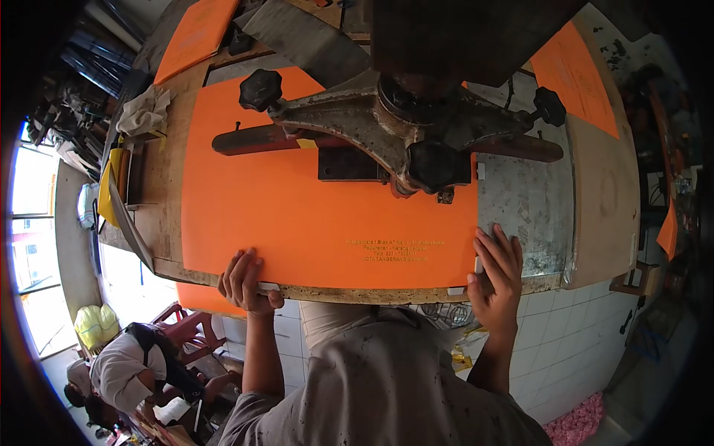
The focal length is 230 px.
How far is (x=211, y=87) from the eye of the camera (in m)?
0.320

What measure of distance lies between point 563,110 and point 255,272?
423 millimetres

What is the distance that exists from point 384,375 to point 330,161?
29.4cm

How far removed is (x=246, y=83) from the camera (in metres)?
0.130

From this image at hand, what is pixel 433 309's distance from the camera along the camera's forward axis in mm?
547

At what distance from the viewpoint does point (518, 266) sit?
0.969 ft

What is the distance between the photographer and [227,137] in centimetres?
24.1

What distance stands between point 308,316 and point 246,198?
38.2 cm

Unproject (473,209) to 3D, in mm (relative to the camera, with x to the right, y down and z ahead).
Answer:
(165, -18, 315)

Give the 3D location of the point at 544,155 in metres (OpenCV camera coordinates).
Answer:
(0.257, -0.093, 0.239)

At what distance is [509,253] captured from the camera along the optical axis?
11.61 inches

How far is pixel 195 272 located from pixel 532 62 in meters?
0.805

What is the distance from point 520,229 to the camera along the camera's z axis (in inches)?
12.39

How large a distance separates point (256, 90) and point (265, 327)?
14.82 inches

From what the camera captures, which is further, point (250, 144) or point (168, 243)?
point (168, 243)

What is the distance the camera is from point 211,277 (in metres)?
0.331

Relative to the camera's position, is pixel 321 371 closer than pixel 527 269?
Yes

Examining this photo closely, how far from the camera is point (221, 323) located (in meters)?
1.241

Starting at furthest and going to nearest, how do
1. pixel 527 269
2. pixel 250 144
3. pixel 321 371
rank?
pixel 527 269 → pixel 321 371 → pixel 250 144

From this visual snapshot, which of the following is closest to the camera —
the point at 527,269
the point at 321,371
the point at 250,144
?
the point at 250,144

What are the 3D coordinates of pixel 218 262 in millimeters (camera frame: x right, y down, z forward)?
(-245, 70, 328)

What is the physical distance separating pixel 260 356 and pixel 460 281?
38.8 centimetres
